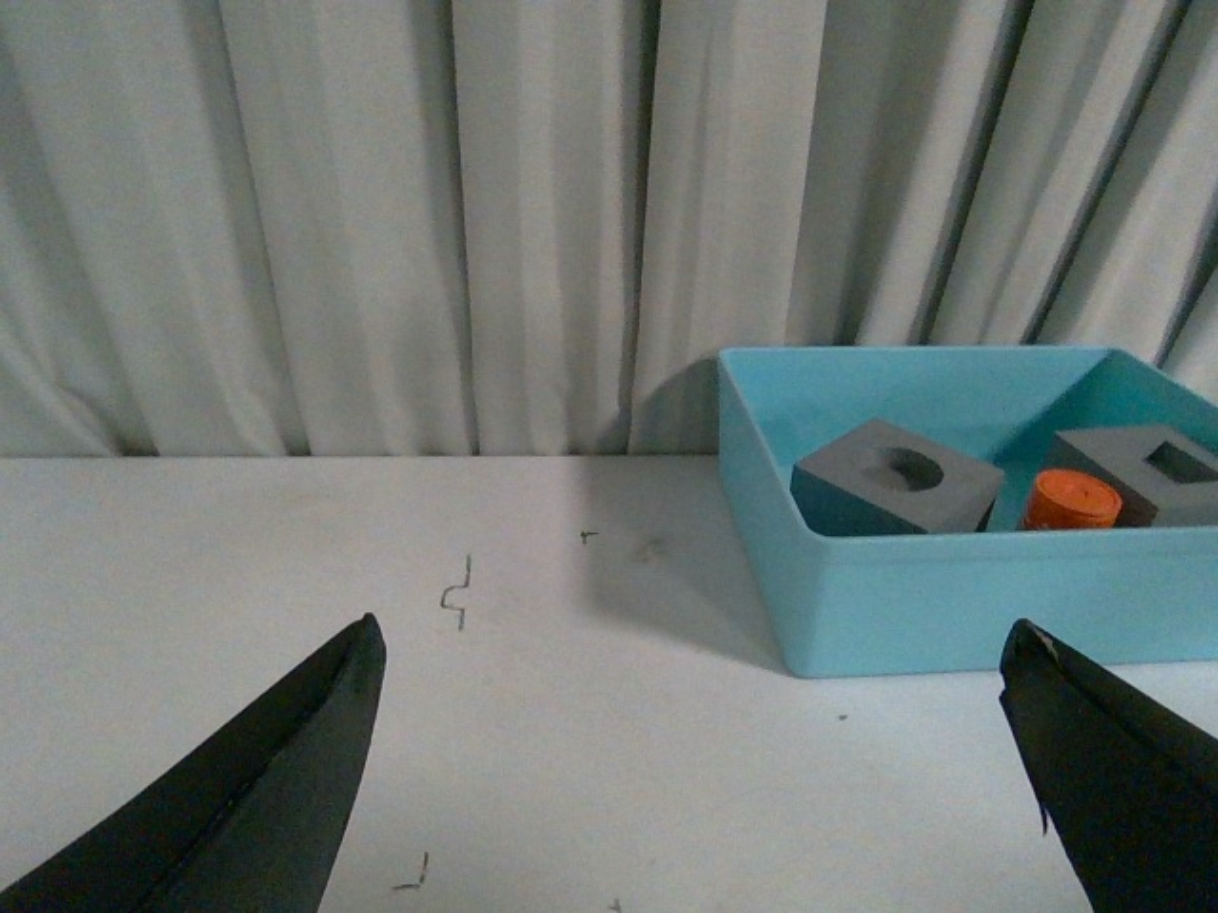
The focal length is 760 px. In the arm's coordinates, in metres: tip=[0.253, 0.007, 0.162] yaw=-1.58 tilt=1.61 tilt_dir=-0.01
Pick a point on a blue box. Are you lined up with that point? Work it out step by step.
Blue box: pixel (914, 594)
Where the gripper would land if lowered vertically: below the image
Error right in the image ≈ 0.153 m
Error up in the image ≈ 0.228 m
Image right, in the arm's axes = (cos(yaw), sin(yaw)) = (cos(-1.58), sin(-1.58)) = (-0.009, -1.000)
Image up, in the arm's axes = (-sin(yaw), cos(yaw)) = (1.000, -0.009)
Move = error right × image right + error up × image up = 0.153 × (-0.009, -1.000) + 0.228 × (1.000, -0.009) = (0.227, -0.155) m
New position = tip + move = (0.253, 0.007) + (0.227, -0.155) = (0.480, -0.148) m
Distance to move = √(0.227² + (-0.155)²) = 0.275 m
Lined up (within 0.02 m)? 0.275 ≥ 0.02, so no
